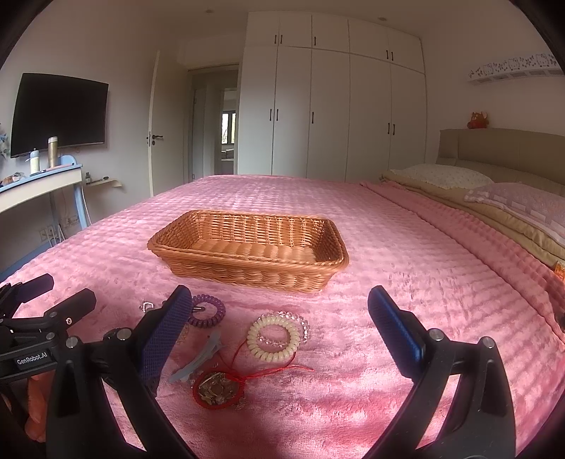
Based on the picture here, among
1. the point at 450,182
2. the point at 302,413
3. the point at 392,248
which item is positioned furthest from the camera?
the point at 450,182

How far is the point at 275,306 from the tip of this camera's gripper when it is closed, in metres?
0.152

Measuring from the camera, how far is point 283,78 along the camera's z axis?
6.028 ft

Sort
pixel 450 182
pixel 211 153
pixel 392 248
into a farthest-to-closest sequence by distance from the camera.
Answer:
pixel 211 153 > pixel 450 182 > pixel 392 248

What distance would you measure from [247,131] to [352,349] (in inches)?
86.59

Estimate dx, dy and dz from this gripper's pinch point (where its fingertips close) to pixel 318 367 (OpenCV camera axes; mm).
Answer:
(35, 97, 51)

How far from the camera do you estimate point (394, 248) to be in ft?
1.505

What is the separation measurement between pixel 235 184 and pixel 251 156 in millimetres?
1144

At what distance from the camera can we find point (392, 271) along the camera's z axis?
359 millimetres

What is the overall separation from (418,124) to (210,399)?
2.738 m

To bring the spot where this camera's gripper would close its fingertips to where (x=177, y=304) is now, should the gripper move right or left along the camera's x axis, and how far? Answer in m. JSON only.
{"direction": "left", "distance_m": 0.050}

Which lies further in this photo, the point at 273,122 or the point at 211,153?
the point at 211,153

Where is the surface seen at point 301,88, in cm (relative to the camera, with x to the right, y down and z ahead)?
(20.6, -143.6, 187.0)

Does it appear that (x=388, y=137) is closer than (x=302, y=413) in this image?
No

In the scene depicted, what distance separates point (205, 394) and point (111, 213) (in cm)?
209.8

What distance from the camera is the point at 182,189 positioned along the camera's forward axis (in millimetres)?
984

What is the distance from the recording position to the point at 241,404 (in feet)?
0.448

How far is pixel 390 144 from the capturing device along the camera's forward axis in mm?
2014

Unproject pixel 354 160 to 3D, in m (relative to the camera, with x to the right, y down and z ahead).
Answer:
(0.759, -0.721, 2.104)

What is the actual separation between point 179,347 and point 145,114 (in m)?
2.463

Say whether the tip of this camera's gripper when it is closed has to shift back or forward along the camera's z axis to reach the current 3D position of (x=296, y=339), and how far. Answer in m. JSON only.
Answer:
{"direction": "forward", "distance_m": 0.080}

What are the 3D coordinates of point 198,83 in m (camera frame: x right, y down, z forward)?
(-1.480, -2.602, 3.032)

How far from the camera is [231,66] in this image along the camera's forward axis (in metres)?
2.314

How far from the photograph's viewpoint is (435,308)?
9.95 inches

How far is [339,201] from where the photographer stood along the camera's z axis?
852mm

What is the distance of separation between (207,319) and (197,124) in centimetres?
419.5

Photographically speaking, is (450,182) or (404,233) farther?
(450,182)
